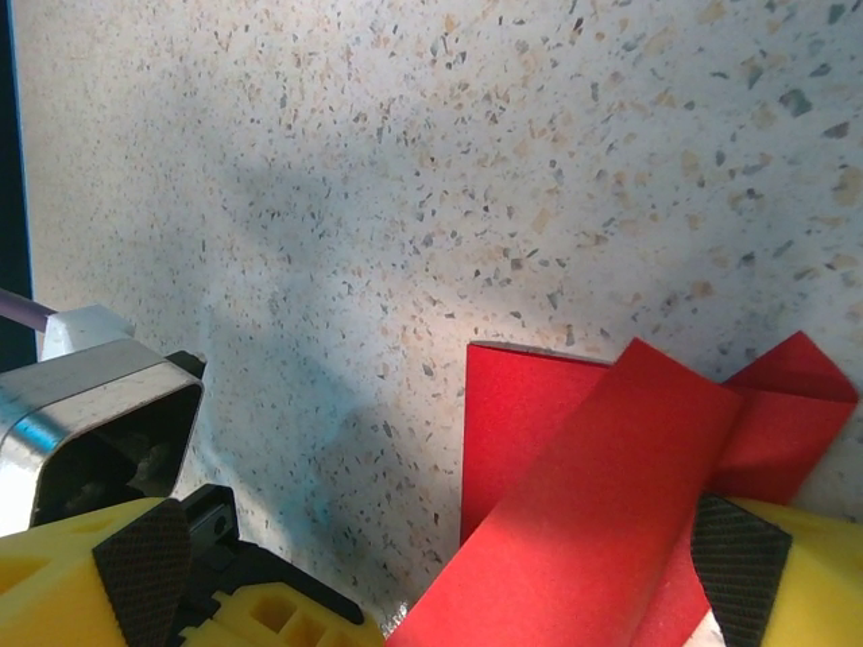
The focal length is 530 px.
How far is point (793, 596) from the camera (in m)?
0.069
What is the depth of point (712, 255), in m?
0.093
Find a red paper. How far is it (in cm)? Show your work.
Pixel: (561, 565)
Opposite edges: (518, 485), (651, 590)
Size in the image = sqrt((651 - 518)^2 + (590 - 485)^2) = 169 px
Physical size ≈ 3.0 cm
Depth = focal length * physical size / size in the image = 530 * 3.0 / 169 = 9.4 cm
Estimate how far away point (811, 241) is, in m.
0.083
